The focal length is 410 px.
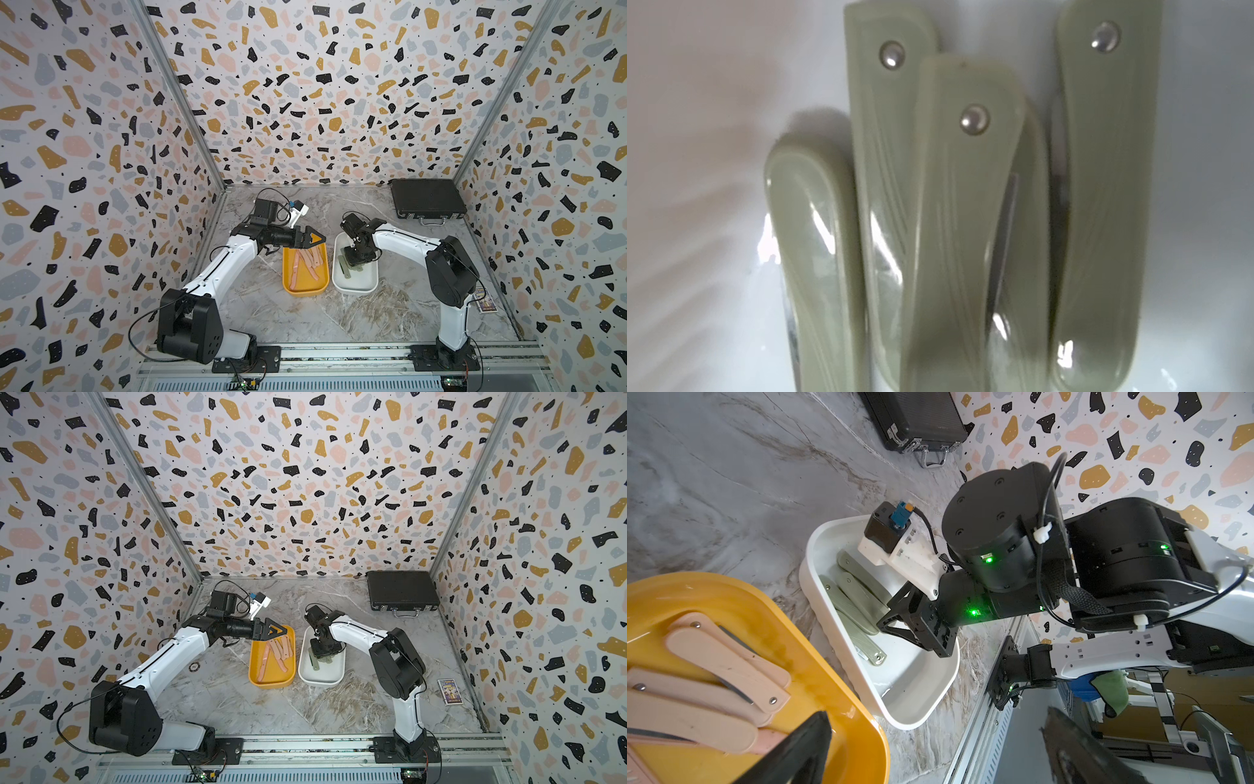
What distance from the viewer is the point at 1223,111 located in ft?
0.314

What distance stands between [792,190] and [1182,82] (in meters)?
0.097

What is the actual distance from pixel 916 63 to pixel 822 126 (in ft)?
0.101

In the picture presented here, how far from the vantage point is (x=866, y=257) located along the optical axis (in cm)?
10.5

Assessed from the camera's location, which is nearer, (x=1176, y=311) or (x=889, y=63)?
(x=889, y=63)

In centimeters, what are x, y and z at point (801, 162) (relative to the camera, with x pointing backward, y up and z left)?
(-10.0, 0.8, 3.3)

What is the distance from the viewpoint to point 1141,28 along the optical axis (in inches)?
3.37

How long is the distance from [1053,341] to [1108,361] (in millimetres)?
15

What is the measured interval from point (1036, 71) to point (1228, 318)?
0.082 meters

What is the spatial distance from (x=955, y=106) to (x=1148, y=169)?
47mm

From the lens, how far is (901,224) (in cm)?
10.1

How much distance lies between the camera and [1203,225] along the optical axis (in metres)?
0.105

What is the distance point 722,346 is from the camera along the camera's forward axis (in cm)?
12.9

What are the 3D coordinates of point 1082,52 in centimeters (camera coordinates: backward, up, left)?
(-8.8, 2.9, -3.1)

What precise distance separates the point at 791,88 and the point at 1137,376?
122mm

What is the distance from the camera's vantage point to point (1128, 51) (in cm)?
8.7

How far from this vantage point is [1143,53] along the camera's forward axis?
0.284ft

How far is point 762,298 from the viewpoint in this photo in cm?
12.3

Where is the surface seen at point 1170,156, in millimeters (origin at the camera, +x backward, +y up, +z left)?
(-101, 9, -58)

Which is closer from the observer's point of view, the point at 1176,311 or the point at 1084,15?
the point at 1084,15
